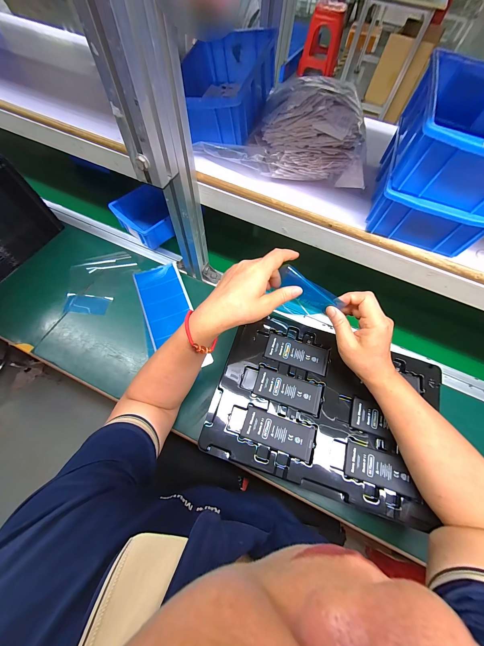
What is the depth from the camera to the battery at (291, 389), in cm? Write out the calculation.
Edge pixels: (255, 381), (320, 402)
Real size across the line of sight ≈ 10.4 cm
Size in the image = √((320 - 255)² + (402 - 381)²) = 68 px
Focal length ≈ 240 px
Depth = focal length × real size / size in the image = 240 × 10.4 / 68 = 36.7 cm
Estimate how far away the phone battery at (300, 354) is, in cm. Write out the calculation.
Edge pixels: (266, 345), (326, 364)
Real size across the line of sight ≈ 10.4 cm
Size in the image = √((326 - 266)² + (364 - 345)²) = 63 px
Depth = focal length × real size / size in the image = 240 × 10.4 / 63 = 39.6 cm
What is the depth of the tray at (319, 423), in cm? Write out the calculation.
Edge pixels: (197, 439), (439, 523)
Real size across the line of sight ≈ 39.0 cm
Size in the image = √((439 - 197)² + (523 - 439)²) = 256 px
Depth = focal length × real size / size in the image = 240 × 39.0 / 256 = 36.6 cm
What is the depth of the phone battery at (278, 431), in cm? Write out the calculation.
Edge pixels: (243, 422), (313, 446)
Real size across the line of sight ≈ 10.5 cm
Size in the image = √((313 - 243)² + (446 - 422)²) = 74 px
Depth = focal length × real size / size in the image = 240 × 10.5 / 74 = 34.1 cm
